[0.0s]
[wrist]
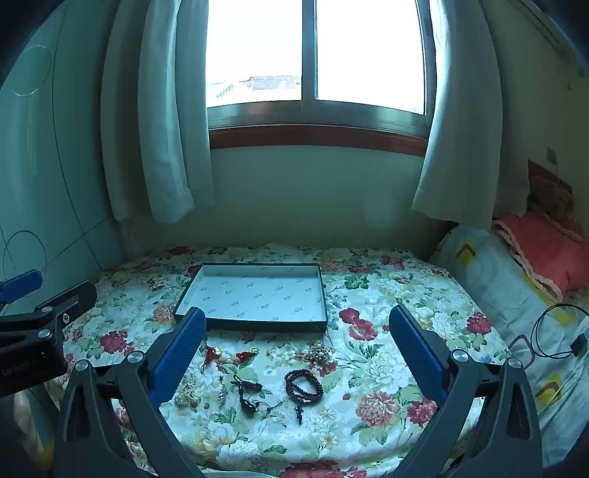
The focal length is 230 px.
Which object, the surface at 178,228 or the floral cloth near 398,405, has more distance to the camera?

The surface at 178,228

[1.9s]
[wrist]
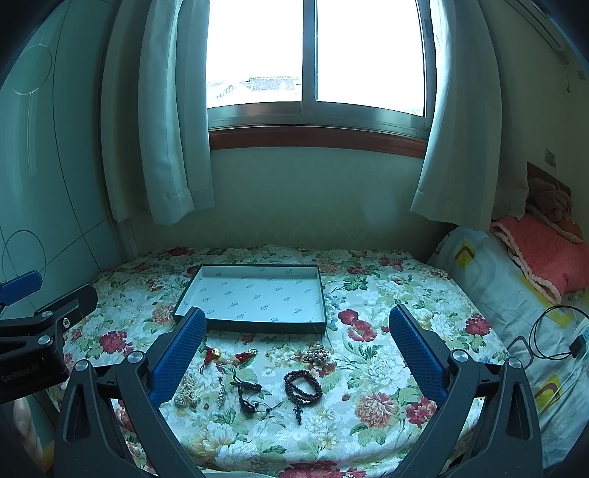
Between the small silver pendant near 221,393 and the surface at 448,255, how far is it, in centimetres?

81.8 cm

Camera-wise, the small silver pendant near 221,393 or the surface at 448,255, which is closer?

The small silver pendant near 221,393

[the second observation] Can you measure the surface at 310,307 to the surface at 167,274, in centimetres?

44.7 cm

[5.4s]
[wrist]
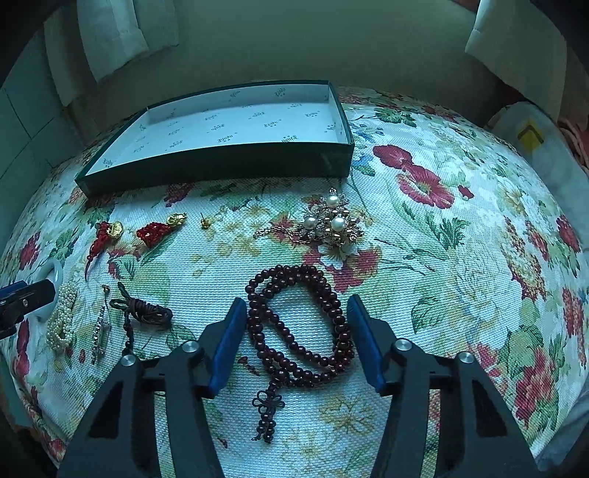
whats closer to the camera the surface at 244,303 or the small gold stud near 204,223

The surface at 244,303

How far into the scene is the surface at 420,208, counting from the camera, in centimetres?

16.8 cm

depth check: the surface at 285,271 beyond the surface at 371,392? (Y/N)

Y

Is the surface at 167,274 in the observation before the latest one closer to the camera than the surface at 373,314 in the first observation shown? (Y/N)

N

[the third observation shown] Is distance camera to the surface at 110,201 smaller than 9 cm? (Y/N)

N

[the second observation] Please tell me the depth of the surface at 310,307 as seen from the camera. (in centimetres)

50.0 cm

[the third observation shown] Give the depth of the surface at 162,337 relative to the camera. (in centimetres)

11.3 cm

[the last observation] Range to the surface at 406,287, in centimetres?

12.9 cm

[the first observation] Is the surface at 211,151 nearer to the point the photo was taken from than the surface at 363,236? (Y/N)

Y

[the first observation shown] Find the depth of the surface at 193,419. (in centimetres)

24.8 cm

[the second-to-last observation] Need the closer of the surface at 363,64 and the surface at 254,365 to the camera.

The surface at 254,365

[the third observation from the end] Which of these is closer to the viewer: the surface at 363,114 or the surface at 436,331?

The surface at 436,331

